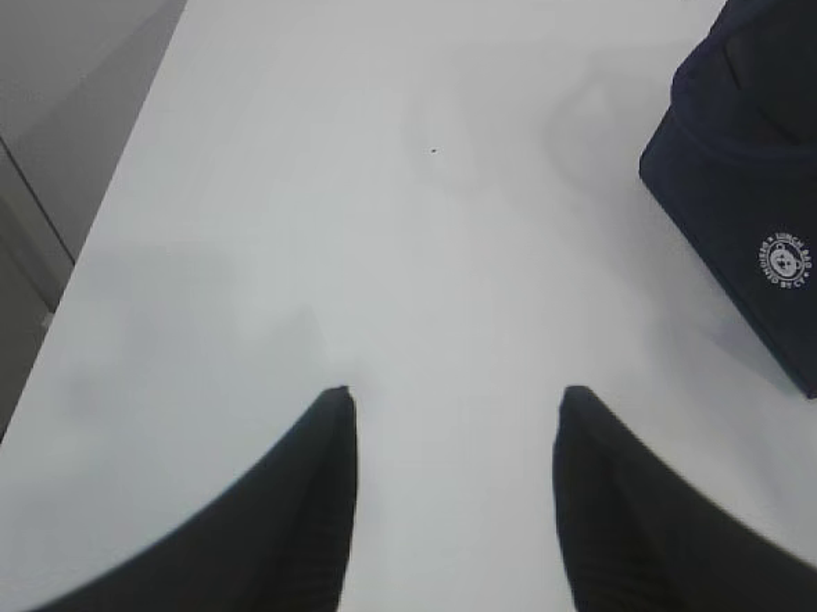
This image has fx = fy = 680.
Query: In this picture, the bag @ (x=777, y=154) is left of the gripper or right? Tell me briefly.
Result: Relative to the gripper, the bag @ (x=777, y=154) is on the right.
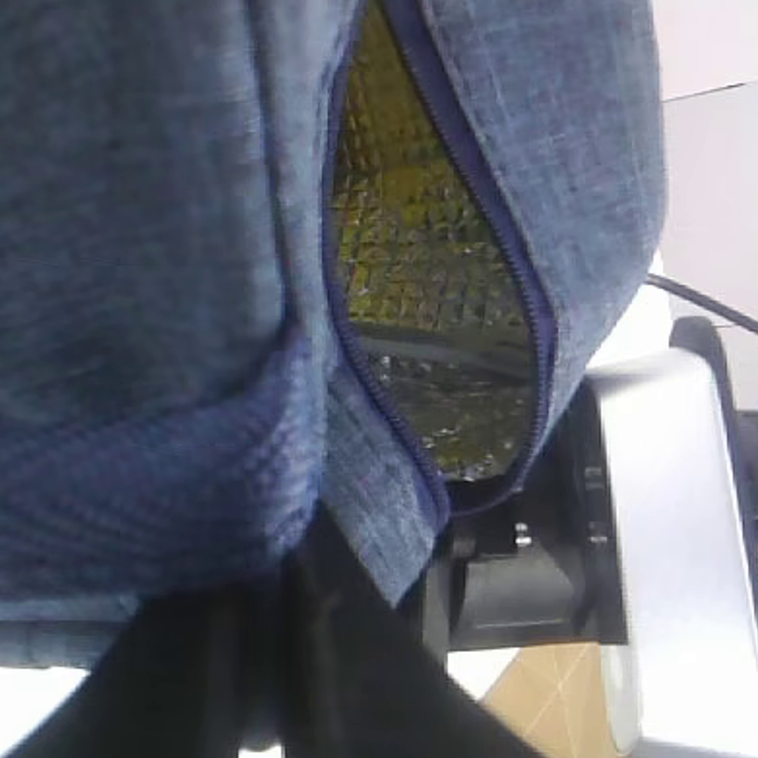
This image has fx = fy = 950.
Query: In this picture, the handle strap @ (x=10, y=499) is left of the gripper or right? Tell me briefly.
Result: Relative to the gripper, the handle strap @ (x=10, y=499) is on the left.
